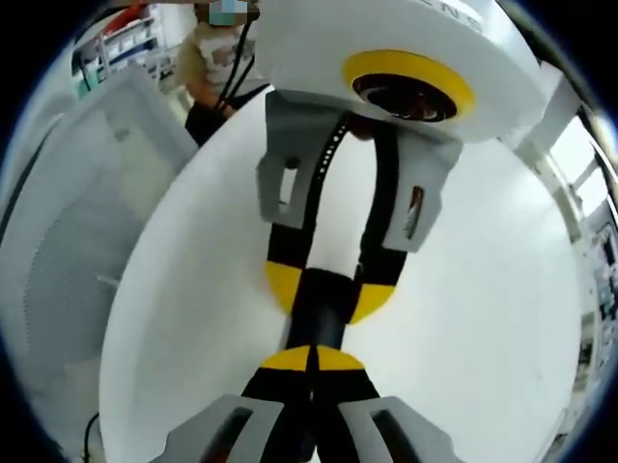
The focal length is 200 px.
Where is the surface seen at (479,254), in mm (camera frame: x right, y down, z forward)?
(205, 7, 186)

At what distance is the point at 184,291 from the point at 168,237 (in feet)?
0.189

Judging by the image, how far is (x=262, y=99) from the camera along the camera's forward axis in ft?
0.876

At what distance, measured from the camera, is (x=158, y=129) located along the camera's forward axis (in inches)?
6.39

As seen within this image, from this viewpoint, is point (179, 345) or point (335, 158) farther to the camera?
point (335, 158)

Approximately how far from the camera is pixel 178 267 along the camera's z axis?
150 mm

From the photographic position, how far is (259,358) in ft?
0.427

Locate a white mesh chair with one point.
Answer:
(68,212)

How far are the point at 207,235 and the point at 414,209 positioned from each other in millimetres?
160

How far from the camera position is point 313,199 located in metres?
0.097

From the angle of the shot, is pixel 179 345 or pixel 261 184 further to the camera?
pixel 179 345

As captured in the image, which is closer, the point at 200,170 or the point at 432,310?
the point at 432,310

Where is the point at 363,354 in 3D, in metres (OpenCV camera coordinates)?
(0.041, 0.081, 0.137)

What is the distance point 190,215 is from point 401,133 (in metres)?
0.183

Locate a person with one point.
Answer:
(217, 58)

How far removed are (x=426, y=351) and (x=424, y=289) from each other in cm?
5.7

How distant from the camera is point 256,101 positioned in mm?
263

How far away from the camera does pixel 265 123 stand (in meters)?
0.235

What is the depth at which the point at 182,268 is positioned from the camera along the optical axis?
0.150 meters
